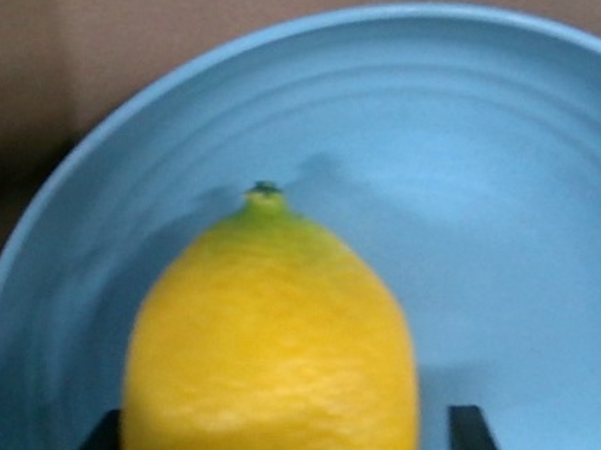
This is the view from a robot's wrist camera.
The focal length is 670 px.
In terms of distance from the camera, does the surface at (319, 329) exceed the surface at (141, 231)?
No.
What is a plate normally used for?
Serving or holding food
Estimate, in the real 3D scene, the distance from the blue plate at pixel (562, 234) to the surface at (584, 30).
Roughly 1.9 in.
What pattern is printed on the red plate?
The plate is blue rather than red, and it has no printed pattern, just raised rings near its rim.
How far is the surface at (172, 449) from me, looking through this camera?
Roughly 4.6 in.
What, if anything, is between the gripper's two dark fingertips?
A lemon is between them, but there is a visible gap on the right, so it doesn't look firmly gripped.
Is the lemon at pixel (269, 390) nearer to the point the photo was taken from than the blue plate at pixel (562, 234)?
Yes.
